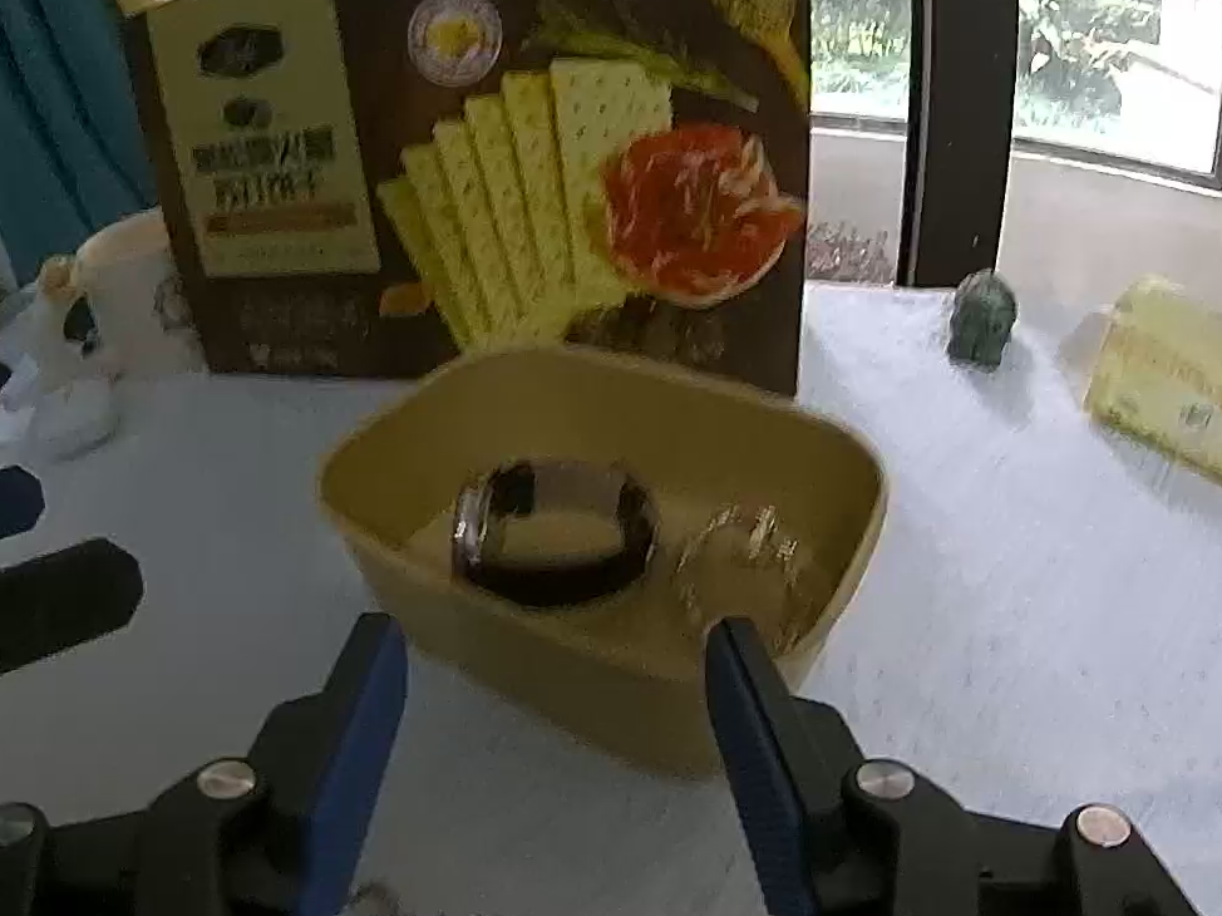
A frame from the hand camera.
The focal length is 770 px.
From which side should air be blown at the yellow pouch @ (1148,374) to move it toward the photo's middle, left or right?

Right.

With the least rotation, the arm should get the yellow pouch off the edge of the image. Should the camera yaw right or left?

Left.

